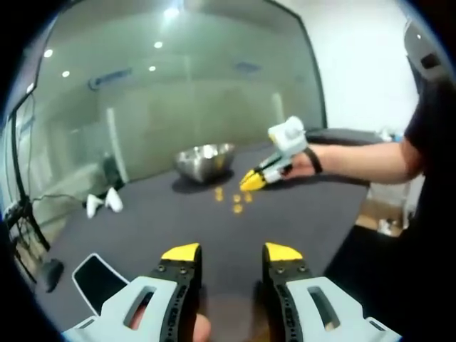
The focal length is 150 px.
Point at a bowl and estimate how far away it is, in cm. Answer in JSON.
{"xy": [204, 160], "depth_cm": 36.3}
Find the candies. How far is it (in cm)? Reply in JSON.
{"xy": [237, 198], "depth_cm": 33.2}
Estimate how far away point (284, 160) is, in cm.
32.3
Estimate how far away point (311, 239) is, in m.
0.18
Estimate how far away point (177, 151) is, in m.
0.72
